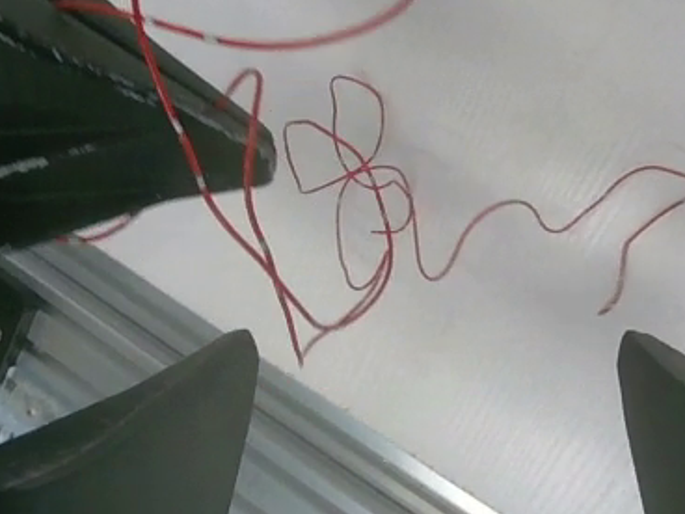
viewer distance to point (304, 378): 41.3 cm
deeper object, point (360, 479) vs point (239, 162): point (360, 479)
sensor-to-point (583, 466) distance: 34.7 cm
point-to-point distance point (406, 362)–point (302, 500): 10.4 cm
